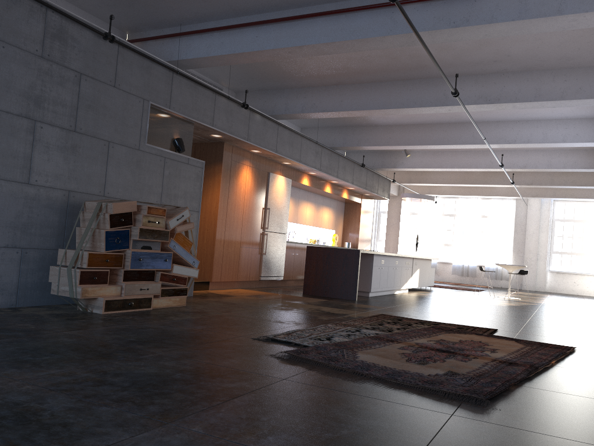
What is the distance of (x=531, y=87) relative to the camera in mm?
8060

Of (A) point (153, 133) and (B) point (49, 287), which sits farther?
(A) point (153, 133)

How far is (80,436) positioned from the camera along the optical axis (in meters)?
2.17

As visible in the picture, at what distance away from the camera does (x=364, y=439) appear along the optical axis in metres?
2.42

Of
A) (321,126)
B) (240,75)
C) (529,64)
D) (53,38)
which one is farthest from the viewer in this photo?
(321,126)

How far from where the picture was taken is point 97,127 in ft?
20.7

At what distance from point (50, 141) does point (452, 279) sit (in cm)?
1911

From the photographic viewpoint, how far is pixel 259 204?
416 inches

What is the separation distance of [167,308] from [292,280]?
5901 millimetres

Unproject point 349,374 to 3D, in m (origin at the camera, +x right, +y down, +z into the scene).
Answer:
(0.22, 1.01, 3.68)

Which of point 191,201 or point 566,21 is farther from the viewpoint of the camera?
point 191,201

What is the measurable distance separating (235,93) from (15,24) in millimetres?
5454

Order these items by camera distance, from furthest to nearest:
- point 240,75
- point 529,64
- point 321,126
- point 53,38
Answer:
point 321,126 → point 240,75 → point 529,64 → point 53,38

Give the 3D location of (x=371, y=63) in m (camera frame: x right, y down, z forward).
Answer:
(0.85, -2.77, 8.31)

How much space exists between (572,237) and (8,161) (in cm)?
2048

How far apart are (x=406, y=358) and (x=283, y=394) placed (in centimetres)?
159

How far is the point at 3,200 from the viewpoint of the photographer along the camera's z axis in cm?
532

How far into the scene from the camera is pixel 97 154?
633 centimetres

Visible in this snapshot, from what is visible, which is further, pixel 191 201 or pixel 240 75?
pixel 240 75

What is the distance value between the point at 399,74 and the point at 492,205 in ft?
47.8

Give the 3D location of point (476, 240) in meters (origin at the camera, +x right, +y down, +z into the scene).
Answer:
(6.77, 0.28, 22.05)

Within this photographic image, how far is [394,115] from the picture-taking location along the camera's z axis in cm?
1128

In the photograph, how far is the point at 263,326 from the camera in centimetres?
559
